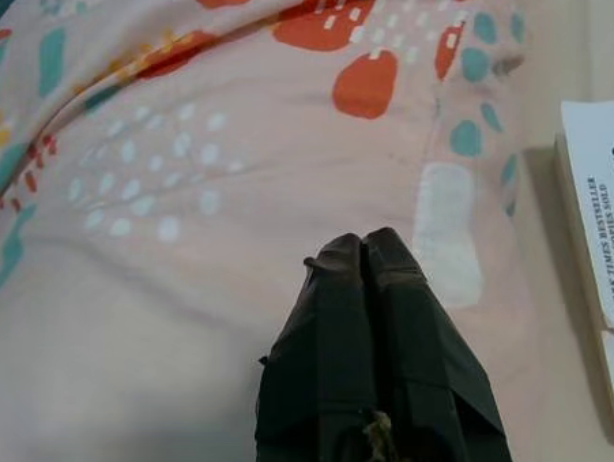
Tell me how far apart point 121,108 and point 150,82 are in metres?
0.014

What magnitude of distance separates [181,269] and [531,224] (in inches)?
6.09

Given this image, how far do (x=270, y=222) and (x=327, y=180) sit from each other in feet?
0.084

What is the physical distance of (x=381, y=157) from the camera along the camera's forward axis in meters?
0.195

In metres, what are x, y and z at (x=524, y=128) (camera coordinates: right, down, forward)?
(0.110, -0.051, 0.275)

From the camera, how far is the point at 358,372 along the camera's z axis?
69 millimetres

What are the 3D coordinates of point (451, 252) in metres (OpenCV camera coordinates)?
(0.050, 0.007, 0.192)

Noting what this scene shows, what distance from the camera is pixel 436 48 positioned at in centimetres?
21.4

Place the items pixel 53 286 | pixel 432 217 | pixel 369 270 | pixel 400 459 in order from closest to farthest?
pixel 400 459 < pixel 369 270 < pixel 53 286 < pixel 432 217

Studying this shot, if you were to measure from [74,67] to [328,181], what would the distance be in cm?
10.1

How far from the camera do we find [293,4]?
207mm

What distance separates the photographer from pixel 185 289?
0.164 meters

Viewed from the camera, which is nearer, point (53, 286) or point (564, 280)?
point (53, 286)

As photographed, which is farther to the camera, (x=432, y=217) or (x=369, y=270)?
(x=432, y=217)

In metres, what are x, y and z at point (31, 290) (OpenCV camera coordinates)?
(-0.080, 0.017, 0.162)

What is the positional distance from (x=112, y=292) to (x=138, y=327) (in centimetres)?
1.3

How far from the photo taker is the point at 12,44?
20.6 centimetres

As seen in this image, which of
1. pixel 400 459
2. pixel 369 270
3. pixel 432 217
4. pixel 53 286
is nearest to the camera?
pixel 400 459

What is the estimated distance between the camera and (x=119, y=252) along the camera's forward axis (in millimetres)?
167

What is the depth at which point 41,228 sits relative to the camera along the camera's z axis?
6.74 inches

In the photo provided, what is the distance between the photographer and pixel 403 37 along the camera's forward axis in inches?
8.34

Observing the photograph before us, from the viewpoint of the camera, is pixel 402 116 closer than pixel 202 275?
No

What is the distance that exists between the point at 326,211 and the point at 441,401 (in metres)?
0.120
